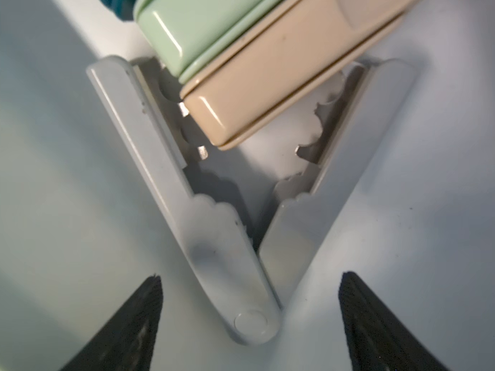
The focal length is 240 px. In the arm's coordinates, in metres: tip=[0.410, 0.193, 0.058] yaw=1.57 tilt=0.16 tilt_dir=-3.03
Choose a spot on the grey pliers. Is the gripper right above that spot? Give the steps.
Grey pliers: at (225, 249)
Going straight down, the gripper lands at: (251, 269)
Error right in the picture ≈ -0.012 m
Error up in the picture ≈ 0.009 m
Picture right, in the arm's axes = (cos(yaw), sin(yaw)) = (cos(1.57), sin(1.57)) = (0.001, 1.000)
Picture up, in the arm's axes = (-sin(yaw), cos(yaw)) = (-1.000, 0.001)
Move = error right × picture right + error up × picture up = -0.012 × (0.001, 1.000) + 0.009 × (-1.000, 0.001) = (-0.009, -0.012) m
Goal = tip + move = (0.410, 0.193) + (-0.009, -0.012) = (0.401, 0.181) m
Distance to move = √((-0.009)² + (-0.012)²) = 0.015 m
Lined up (within 0.02 m)? 0.015 < 0.02, so yes
